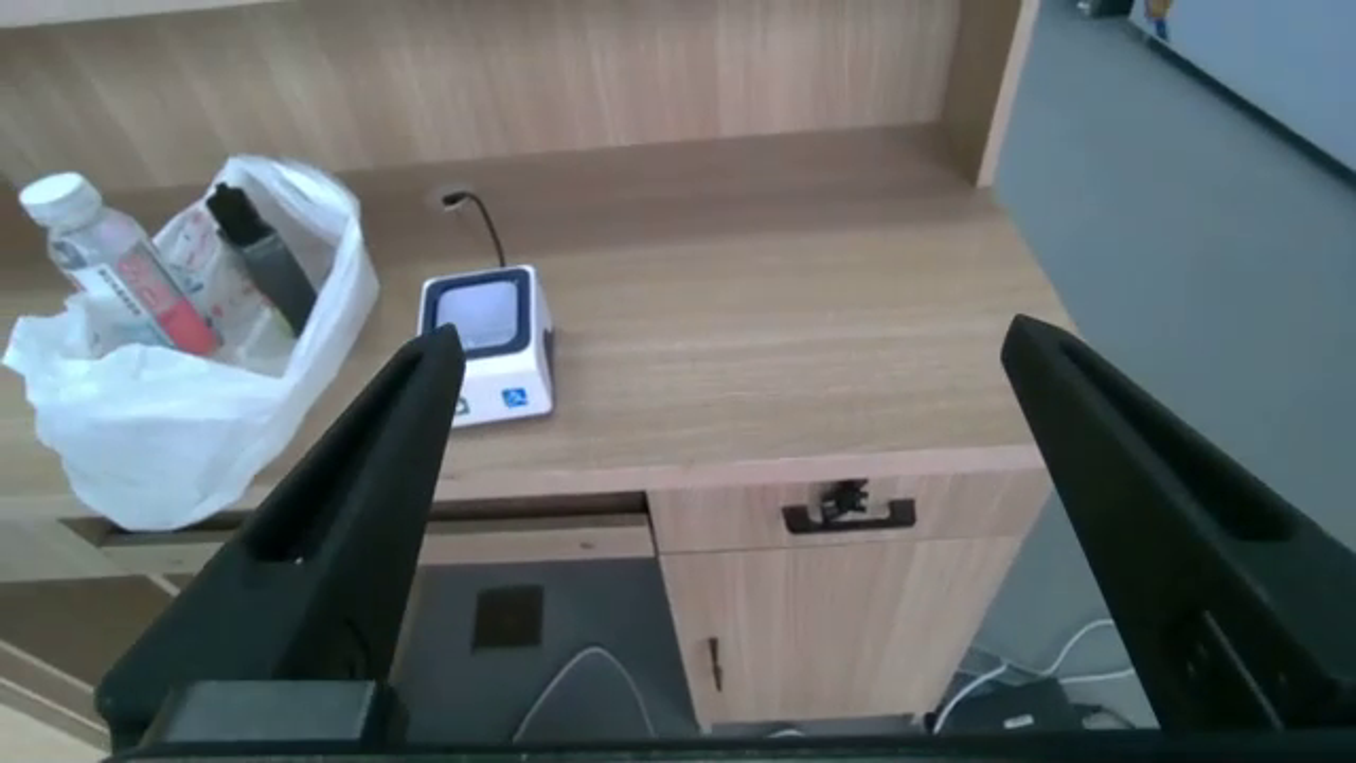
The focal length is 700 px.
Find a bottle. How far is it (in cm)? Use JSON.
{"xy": [100, 251], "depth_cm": 47.5}
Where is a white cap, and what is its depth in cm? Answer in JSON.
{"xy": [58, 200], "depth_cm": 45.4}
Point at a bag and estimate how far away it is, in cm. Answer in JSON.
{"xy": [166, 422], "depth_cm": 43.9}
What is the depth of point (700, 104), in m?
0.650
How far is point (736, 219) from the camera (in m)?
0.596
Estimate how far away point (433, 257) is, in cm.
59.9
